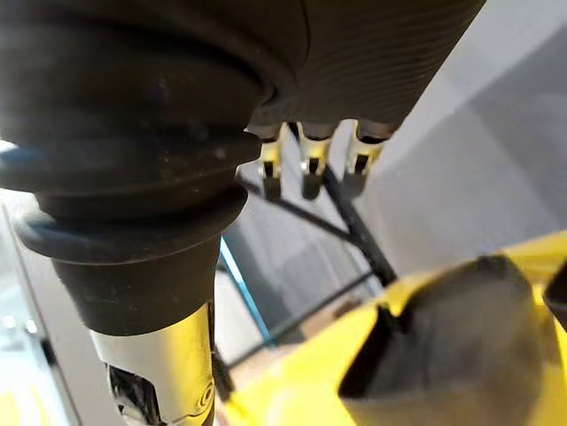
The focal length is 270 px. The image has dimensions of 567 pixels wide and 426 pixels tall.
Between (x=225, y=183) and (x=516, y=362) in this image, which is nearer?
(x=225, y=183)

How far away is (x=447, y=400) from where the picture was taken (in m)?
0.191

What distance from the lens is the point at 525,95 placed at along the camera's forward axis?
0.594m

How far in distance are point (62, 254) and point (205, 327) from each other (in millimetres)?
50

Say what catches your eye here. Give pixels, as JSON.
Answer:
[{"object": "housing", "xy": [461, 346]}]

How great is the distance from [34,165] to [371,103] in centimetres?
9.1

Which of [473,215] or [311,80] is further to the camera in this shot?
[473,215]

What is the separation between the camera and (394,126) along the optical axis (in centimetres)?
10.7

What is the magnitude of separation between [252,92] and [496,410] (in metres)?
0.250

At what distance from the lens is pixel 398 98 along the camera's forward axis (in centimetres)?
8.7

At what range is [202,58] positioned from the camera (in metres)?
0.049

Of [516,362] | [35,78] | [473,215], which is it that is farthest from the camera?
[473,215]

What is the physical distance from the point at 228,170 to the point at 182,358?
6.5 cm

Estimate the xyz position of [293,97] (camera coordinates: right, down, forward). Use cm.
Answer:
(0.5, -3.9, 8.1)

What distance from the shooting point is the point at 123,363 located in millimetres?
87

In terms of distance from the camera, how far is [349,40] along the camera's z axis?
64 millimetres

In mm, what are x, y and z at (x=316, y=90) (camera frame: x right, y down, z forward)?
(12, -40, 80)

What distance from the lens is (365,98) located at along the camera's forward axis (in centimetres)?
8.8
